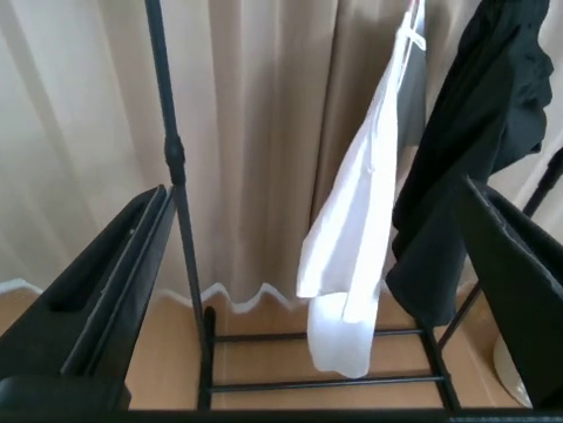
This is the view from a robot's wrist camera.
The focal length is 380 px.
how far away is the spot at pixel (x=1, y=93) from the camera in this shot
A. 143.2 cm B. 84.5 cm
B
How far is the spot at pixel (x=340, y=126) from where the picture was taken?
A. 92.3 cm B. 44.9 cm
A
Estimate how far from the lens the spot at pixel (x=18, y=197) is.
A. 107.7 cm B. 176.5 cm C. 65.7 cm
A
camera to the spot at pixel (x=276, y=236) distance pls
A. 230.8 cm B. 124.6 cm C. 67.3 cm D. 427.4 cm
B
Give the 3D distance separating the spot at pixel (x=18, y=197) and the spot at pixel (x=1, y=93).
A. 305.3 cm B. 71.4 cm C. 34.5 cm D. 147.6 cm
C
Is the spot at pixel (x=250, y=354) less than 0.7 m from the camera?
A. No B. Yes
A
